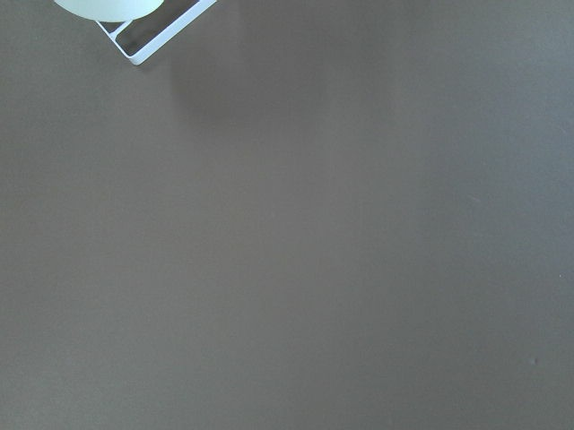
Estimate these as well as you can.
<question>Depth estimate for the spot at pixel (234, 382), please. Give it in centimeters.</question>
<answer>around 33.0 centimetres</answer>
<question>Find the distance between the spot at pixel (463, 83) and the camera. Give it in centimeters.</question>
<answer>around 34.0 centimetres</answer>
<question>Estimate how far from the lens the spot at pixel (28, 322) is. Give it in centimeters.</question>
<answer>around 33.2 centimetres</answer>
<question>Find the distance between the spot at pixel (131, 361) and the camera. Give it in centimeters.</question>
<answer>around 33.0 centimetres</answer>
